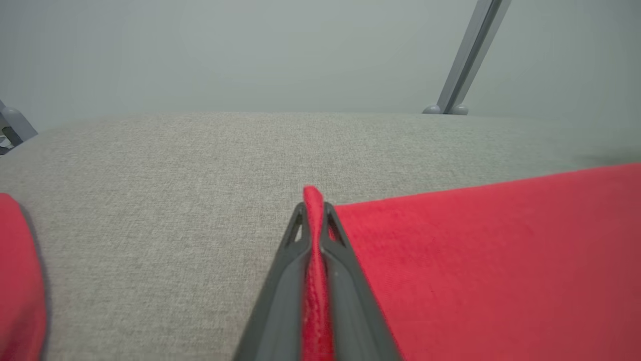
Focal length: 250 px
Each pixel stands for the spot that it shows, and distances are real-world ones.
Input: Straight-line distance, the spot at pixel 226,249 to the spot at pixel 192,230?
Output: 0.03 meters
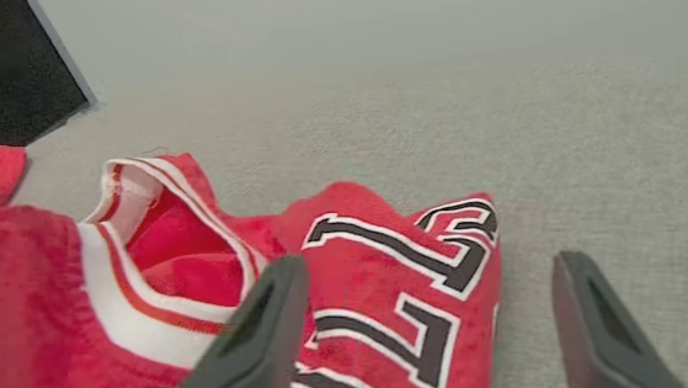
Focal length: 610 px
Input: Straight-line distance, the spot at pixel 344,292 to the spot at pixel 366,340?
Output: 0.02 meters
